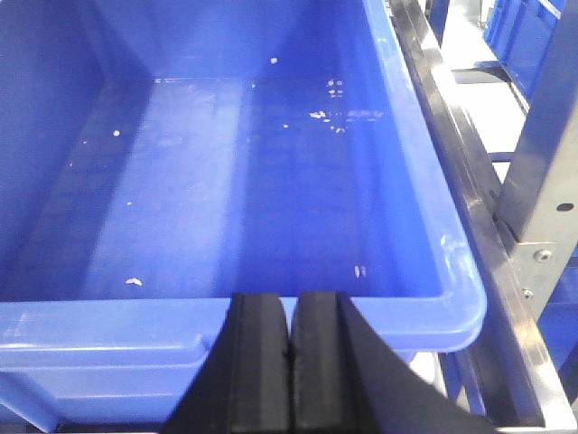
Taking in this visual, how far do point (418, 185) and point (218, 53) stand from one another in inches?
16.89

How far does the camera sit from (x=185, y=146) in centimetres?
51.3

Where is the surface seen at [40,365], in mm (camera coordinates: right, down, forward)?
(-99, 65, 180)

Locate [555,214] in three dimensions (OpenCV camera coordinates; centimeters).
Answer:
(20.4, 1.0, 34.5)

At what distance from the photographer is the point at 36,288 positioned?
38.8cm

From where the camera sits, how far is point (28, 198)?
426 millimetres

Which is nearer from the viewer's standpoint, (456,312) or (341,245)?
(456,312)

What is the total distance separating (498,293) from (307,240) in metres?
0.163

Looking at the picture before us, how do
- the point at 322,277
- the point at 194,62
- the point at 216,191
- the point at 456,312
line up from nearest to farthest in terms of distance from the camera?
the point at 456,312, the point at 322,277, the point at 216,191, the point at 194,62

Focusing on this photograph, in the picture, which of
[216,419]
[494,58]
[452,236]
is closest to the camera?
[216,419]

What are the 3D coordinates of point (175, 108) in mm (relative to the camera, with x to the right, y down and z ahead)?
(-141, -117, 561)

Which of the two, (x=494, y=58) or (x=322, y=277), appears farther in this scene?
(x=494, y=58)

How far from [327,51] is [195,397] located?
55.7 centimetres

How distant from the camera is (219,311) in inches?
7.23

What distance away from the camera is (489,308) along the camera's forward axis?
0.358m

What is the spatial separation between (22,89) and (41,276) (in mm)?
173

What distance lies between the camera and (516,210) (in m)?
0.365

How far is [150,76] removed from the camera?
0.601 metres

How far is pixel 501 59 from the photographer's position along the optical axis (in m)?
0.966

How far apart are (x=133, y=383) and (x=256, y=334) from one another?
0.193 m

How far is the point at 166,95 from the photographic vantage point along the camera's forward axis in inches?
22.83

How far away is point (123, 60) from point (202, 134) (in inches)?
6.52

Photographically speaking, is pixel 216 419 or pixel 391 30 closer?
pixel 216 419
